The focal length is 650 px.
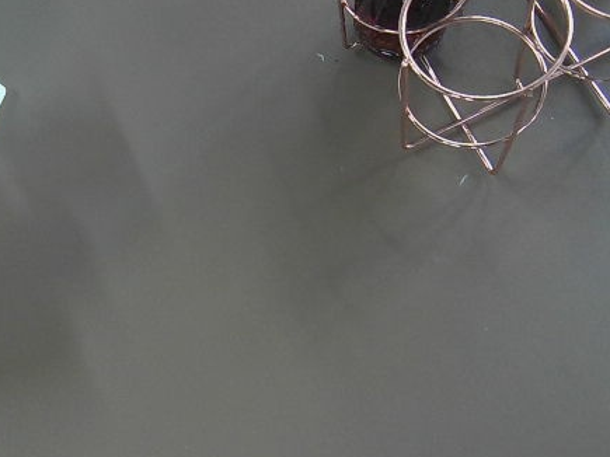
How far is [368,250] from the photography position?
0.434 metres

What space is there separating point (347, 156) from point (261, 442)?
0.200 m

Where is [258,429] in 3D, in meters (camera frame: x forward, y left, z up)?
(0.409, 0.030, -0.128)

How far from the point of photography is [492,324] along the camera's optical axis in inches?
16.13

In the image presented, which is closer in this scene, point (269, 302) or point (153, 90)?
point (269, 302)

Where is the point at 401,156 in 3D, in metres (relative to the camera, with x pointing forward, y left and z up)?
(0.451, -0.066, 0.049)

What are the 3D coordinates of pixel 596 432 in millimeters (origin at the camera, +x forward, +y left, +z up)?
(384, -174, -122)

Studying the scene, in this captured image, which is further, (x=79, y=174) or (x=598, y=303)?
(x=79, y=174)

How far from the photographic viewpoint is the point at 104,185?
473 mm

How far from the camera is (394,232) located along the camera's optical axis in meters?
0.435

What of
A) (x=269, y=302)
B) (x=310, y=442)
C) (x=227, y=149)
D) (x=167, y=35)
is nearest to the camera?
(x=310, y=442)

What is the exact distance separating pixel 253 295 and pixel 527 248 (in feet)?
0.595

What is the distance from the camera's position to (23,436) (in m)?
0.427

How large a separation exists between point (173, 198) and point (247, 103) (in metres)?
0.088

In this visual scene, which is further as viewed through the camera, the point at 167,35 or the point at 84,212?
the point at 167,35

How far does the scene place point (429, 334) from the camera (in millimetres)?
413

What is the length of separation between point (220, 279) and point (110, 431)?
123mm

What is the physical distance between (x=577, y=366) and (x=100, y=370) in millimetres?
307

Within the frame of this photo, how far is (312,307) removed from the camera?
0.428m

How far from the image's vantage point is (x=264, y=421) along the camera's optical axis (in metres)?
0.410

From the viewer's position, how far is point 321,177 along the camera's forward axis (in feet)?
1.488

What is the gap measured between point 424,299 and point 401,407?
0.230ft

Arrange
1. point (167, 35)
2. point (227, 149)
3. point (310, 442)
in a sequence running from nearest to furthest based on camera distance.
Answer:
1. point (310, 442)
2. point (227, 149)
3. point (167, 35)
